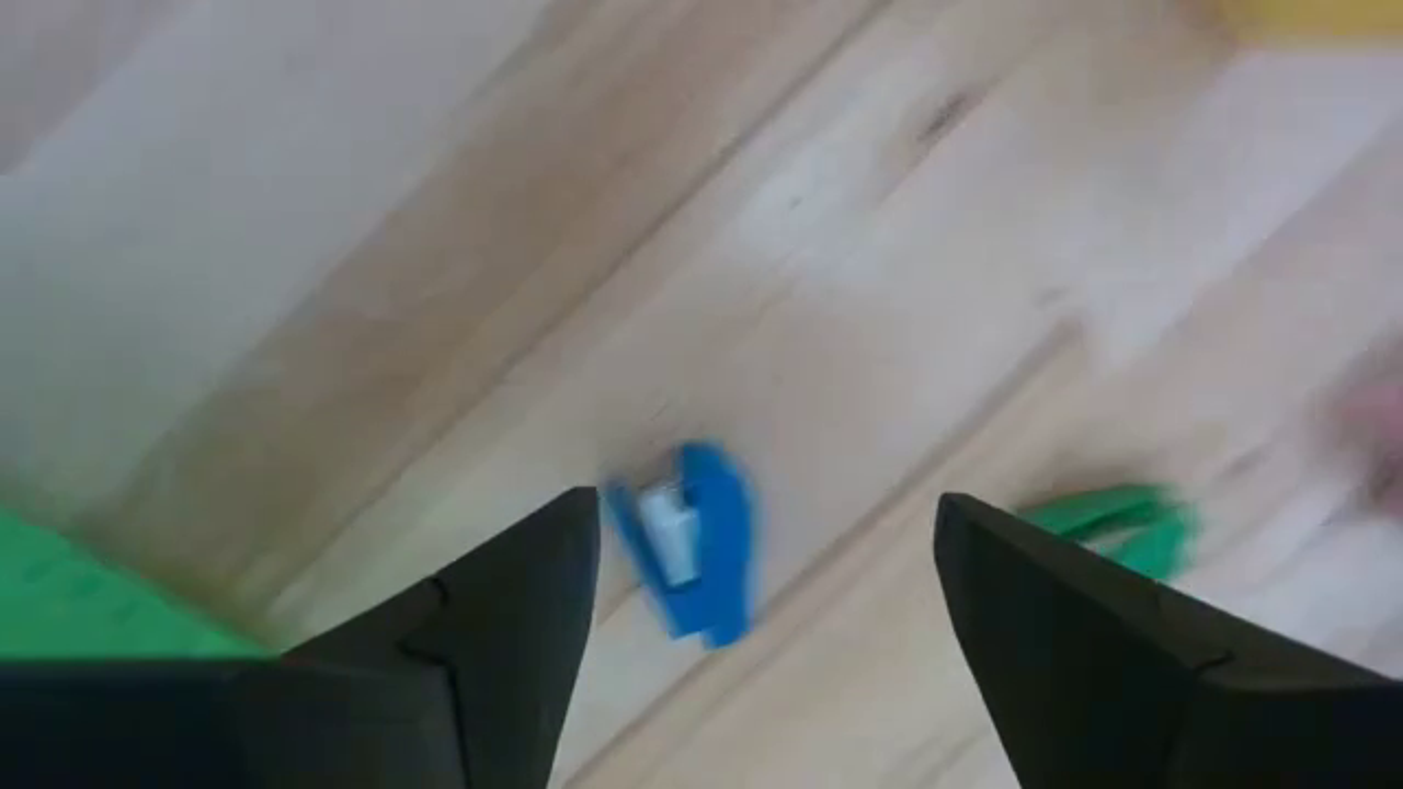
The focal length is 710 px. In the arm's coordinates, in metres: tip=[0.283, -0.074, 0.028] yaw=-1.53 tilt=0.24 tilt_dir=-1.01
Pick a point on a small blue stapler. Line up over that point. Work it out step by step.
Small blue stapler: at (700, 540)
Going straight down, the gripper lands at: (722, 457)
Offset right in the picture: about -0.006 m
Offset up in the picture: about -0.015 m
Picture right, in the arm's axes = (cos(yaw), sin(yaw)) = (cos(-1.53), sin(-1.53)) = (0.041, -0.999)
Picture up, in the arm's axes = (-sin(yaw), cos(yaw)) = (0.999, 0.041)
Move = offset right * picture right + offset up * picture up = -0.006 * (0.041, -0.999) + (-0.015) * (0.999, 0.041) = (-0.015, 0.005) m
Goal = tip + move = (0.283, -0.074) + (-0.015, 0.005) = (0.268, -0.069) m
Distance to move = sqrt((-0.015)^2 + 0.005^2) = 0.016 m
Lined up to begin with (within 0.02 m)? 0.016 < 0.02, so yes
